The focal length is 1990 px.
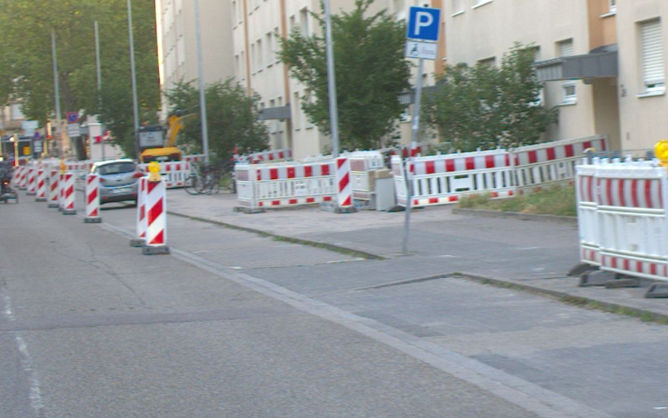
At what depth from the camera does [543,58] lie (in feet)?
142

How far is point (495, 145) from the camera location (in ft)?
141

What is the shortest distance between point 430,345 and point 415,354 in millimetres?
651

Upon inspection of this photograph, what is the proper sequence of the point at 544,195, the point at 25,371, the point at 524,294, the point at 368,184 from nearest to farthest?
the point at 25,371
the point at 524,294
the point at 544,195
the point at 368,184

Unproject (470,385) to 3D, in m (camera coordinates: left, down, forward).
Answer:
(-0.87, 1.12, 12.71)

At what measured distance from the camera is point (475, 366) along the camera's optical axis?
13813 millimetres

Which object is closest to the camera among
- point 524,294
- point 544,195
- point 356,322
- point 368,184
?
point 356,322

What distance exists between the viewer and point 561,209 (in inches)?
1282

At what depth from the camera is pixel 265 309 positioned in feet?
63.3

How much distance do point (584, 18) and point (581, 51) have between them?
1.31m

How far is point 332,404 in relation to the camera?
39.5ft

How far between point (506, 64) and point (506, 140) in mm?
1770

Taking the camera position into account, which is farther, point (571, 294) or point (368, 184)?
point (368, 184)

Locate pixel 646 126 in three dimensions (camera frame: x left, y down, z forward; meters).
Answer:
(-5.97, -1.56, 37.70)

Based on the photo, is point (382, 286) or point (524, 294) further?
point (382, 286)

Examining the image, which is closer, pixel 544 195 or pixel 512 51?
pixel 544 195

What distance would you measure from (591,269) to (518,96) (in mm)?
22154

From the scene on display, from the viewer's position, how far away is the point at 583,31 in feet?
138

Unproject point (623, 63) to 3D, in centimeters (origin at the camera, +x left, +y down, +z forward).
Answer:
(-555, -278, 3795)

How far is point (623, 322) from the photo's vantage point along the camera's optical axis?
52.5 ft

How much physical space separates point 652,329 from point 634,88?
2520 cm

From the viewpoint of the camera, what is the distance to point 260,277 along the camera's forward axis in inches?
958

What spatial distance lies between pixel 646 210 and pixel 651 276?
0.60 m
